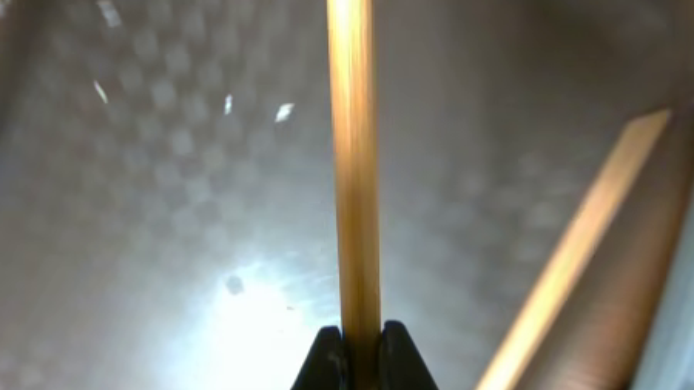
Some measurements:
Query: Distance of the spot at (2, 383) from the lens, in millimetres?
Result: Roughly 275mm from the viewpoint.
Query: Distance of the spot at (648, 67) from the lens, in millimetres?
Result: Roughly 210mm from the viewpoint.
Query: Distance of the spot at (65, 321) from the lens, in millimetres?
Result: Roughly 265mm from the viewpoint.
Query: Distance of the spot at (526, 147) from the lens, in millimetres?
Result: Roughly 223mm from the viewpoint.
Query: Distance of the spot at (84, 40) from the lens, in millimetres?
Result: Roughly 242mm from the viewpoint.
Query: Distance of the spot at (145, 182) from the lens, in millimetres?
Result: Roughly 249mm from the viewpoint.
